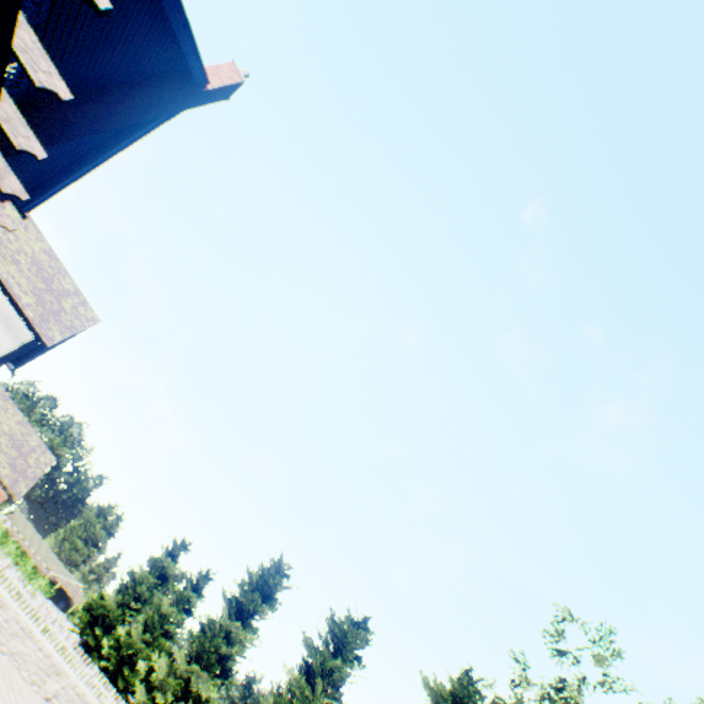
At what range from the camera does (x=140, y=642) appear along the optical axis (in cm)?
3500

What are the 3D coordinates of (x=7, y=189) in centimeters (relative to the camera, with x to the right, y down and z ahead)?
(-297, -140, 365)

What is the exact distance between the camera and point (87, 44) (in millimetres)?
8060

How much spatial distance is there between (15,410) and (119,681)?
23238 millimetres

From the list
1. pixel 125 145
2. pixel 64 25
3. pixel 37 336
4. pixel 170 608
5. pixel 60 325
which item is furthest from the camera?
pixel 170 608

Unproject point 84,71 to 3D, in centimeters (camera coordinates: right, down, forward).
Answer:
(-558, -583, 885)

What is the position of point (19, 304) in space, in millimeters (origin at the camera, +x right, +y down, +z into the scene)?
(-14954, -2188, 19323)

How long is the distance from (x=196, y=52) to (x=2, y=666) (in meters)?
14.7

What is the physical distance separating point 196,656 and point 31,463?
21.0 meters

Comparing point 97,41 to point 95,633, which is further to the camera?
point 95,633

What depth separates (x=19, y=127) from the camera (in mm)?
3086

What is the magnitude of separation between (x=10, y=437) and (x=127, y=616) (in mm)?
18444

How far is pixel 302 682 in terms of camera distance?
2409cm

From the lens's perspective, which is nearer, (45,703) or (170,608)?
(45,703)

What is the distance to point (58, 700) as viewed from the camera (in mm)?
12284

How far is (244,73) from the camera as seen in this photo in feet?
42.3

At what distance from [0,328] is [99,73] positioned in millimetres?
14806

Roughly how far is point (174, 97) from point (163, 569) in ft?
146

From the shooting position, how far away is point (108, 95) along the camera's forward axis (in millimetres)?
9847

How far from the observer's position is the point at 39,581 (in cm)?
6937

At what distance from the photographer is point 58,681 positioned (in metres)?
12.3

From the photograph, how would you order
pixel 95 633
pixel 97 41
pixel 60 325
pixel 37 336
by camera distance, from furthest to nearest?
pixel 95 633, pixel 60 325, pixel 37 336, pixel 97 41

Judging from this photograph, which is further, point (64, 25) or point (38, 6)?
point (64, 25)
